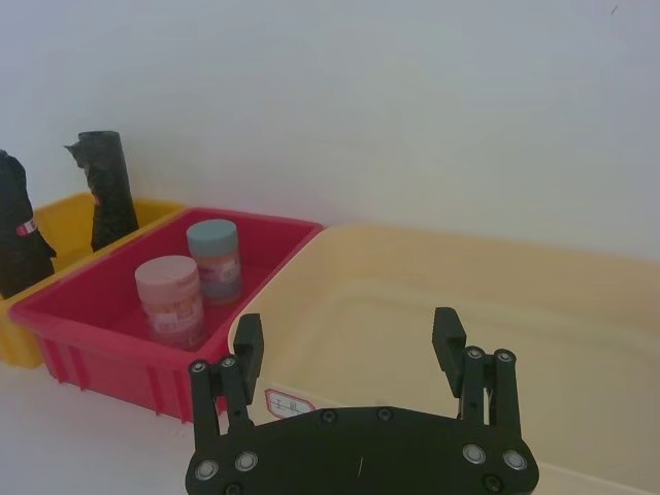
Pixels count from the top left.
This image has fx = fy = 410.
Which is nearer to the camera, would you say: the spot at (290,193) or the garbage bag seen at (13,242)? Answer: garbage bag seen at (13,242)
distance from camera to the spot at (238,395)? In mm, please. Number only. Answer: 136
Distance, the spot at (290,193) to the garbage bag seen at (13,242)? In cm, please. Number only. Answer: 26.2
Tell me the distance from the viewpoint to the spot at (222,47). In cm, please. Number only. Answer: 41.8
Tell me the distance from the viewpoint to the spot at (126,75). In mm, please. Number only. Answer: 470
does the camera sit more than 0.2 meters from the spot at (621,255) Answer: Yes
